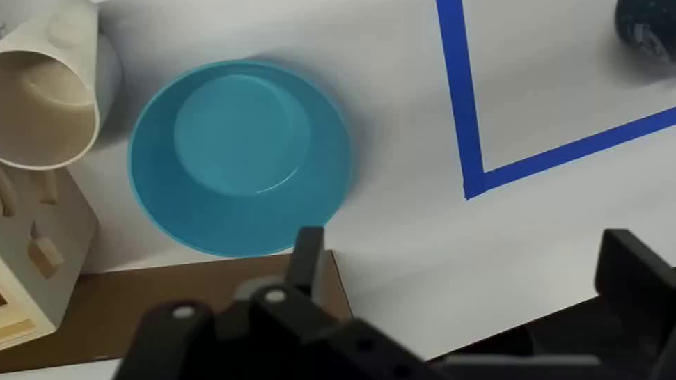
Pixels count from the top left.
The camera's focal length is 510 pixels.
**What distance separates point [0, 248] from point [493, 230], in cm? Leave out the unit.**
46.1

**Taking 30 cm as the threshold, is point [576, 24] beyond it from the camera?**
Yes

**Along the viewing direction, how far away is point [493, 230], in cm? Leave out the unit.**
57.7

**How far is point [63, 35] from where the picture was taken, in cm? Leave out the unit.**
34.7

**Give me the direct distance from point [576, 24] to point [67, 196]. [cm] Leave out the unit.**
48.2

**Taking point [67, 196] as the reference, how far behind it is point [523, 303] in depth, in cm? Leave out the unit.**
20.3

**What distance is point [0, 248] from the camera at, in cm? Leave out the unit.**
34.5

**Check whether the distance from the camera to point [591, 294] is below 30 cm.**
No

